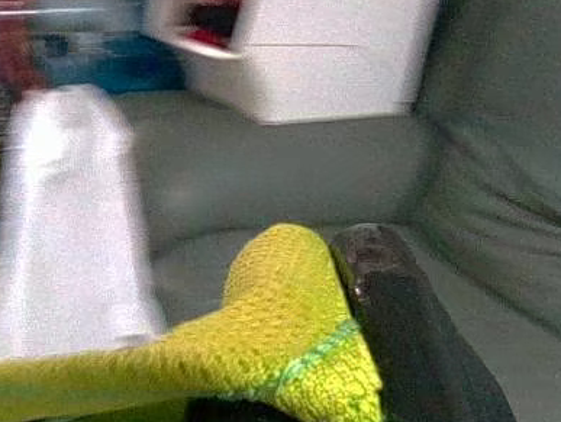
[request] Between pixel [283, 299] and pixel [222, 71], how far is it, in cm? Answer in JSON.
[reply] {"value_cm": 94}
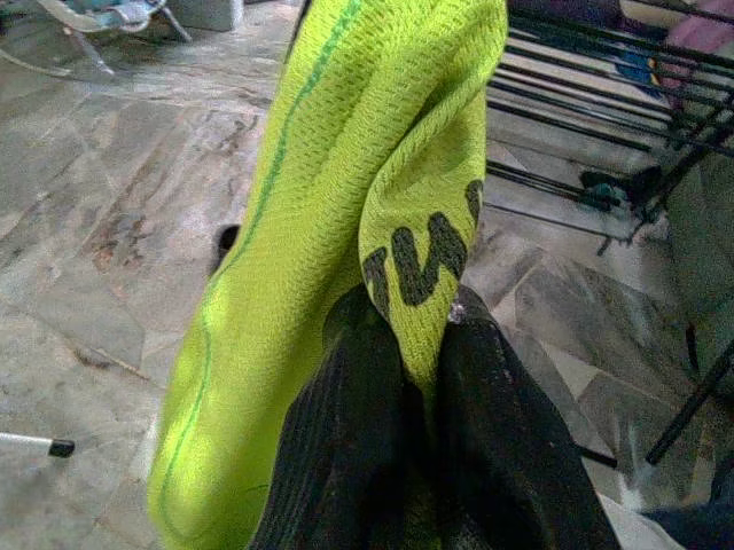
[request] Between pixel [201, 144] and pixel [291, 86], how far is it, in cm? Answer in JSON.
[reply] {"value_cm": 126}
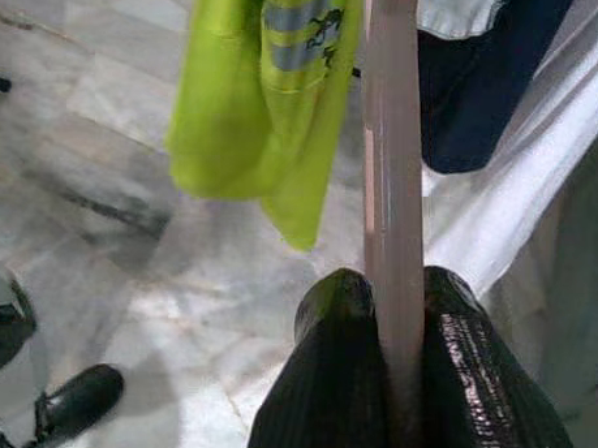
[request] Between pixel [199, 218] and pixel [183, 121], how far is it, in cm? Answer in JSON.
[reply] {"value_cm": 57}
